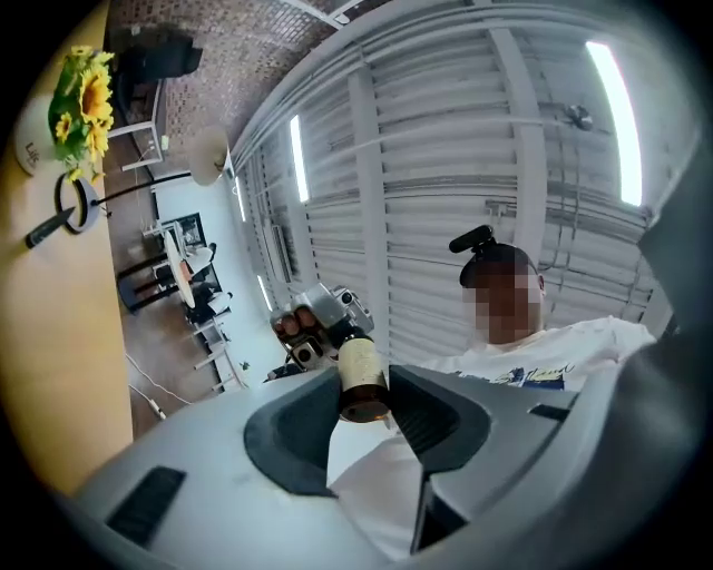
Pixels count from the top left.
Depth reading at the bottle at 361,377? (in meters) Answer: 0.10 m
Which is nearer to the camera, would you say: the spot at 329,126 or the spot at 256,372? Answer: The spot at 329,126
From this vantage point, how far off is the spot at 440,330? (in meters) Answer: 2.36 m
